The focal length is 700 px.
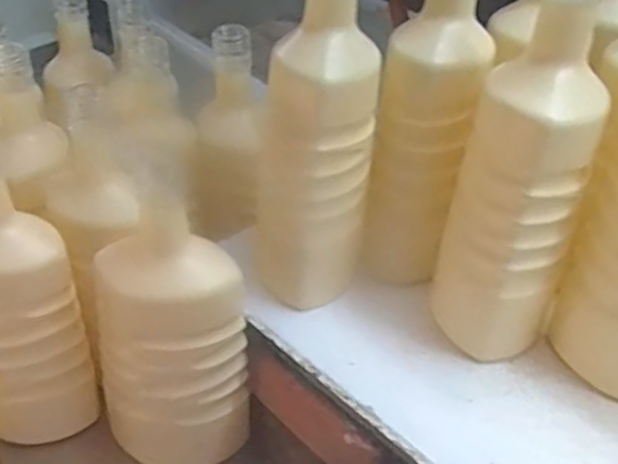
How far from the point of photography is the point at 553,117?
38.5 centimetres

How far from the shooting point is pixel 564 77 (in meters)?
0.393

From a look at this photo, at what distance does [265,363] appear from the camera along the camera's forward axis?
48.7 centimetres

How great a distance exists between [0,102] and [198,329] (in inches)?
11.71

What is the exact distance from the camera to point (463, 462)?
1.344 feet

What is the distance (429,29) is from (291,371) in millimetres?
240

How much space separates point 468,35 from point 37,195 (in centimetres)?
33.4

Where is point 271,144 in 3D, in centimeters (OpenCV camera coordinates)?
(-2.7, -5.9, 46.1)

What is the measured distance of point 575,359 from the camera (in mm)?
461

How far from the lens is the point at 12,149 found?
0.540 meters

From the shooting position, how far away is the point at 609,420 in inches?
17.36

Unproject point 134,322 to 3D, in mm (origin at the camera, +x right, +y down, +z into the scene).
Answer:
(-113, 57, 445)

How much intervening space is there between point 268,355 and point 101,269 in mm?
126

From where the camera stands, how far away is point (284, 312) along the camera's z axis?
49.7 cm

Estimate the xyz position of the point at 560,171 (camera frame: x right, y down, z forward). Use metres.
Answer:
(0.136, -0.035, 0.399)

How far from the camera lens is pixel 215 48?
1.880 feet
